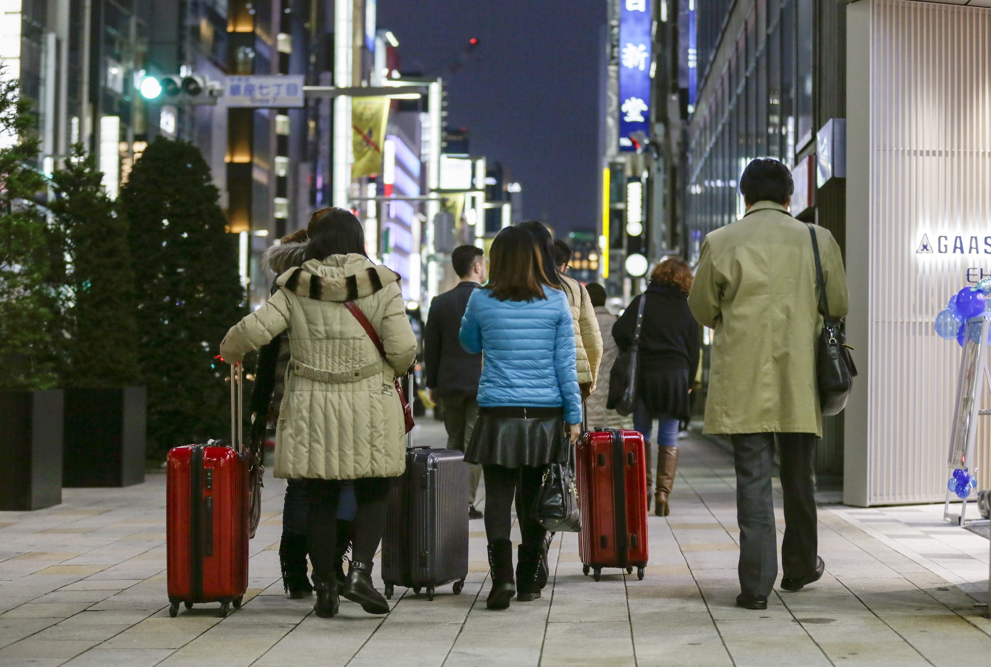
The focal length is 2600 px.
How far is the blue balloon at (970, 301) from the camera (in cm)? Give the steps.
Opposite edges: (965, 286), (965, 319)
Physical size ≈ 22.0 cm
Apparent size = 319 - 286 = 33 px
Distance from the camera = focal length · physical size / apparent size = 2600 · 22.0 / 33 = 1733.3 cm
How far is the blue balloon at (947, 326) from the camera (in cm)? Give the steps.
Opposite edges: (947, 308), (947, 339)
Physical size ≈ 21.6 cm
Apparent size = 339 - 308 = 31 px
Distance from the camera = focal length · physical size / apparent size = 2600 · 21.6 / 31 = 1811.6 cm
